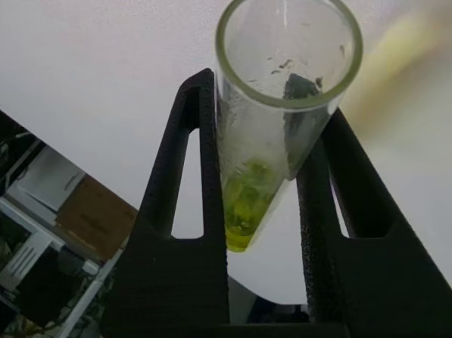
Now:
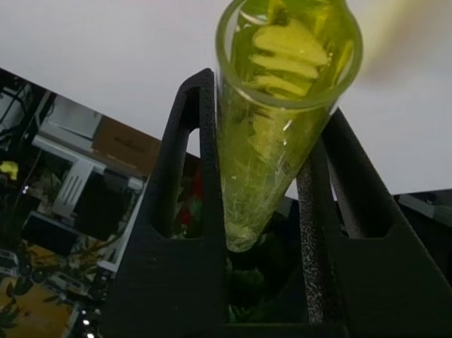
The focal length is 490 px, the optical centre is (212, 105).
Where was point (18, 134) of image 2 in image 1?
out of view
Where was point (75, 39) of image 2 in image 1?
[87, 91]
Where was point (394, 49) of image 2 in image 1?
[392, 142]
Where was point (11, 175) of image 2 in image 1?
out of view
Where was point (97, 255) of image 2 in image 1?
out of view
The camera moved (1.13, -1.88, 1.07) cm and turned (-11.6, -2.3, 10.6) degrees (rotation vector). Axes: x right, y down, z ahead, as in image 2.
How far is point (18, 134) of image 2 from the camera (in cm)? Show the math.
Same point in image 1: out of view, so can't triangulate
Estimated depth ~ 207.2 cm
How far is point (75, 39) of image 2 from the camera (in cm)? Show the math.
Same point in image 1: (87, 91)
Lens distortion: small
Without the rotation = (87, 91) rotated by (11.6, 2.3, -10.6) degrees = (96, 13)
Shift in y = 13 - 39 = -26 px
Pixels from centre = 13 - 105 = -92 px
Depth = (focal length * move down - pixels from centre * move ahead) / shift = (490 * (-1.88) - (-92) * 1.07) / (-26) = (-921.2 - (-98.44)) / (-26) = -822.76 / (-26) = 31.6 cm
